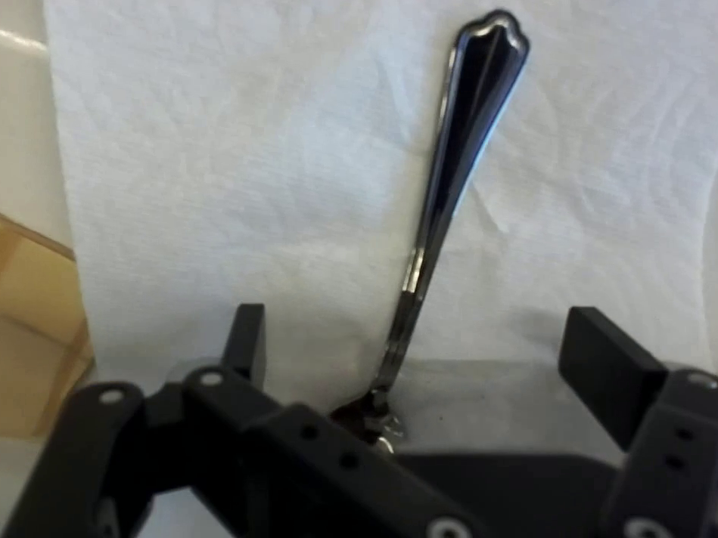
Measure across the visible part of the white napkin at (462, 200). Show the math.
Real size ≈ 18.1 cm
Edges: (69, 200), (707, 200)
Size in pixels = 707 − 69 = 638 px
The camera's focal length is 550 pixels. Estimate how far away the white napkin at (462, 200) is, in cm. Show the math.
Distance = focal length × real size ÷ size in pixels = 550 × 18.1 ÷ 638 = 15.6 cm
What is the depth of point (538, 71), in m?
0.15
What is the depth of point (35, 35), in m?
0.14
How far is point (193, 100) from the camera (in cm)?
15.0
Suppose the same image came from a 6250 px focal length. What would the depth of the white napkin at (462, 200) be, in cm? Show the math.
Distance = focal length × real size ÷ size in pixels = 6250 × 18.1 ÷ 638 = 177.3 cm
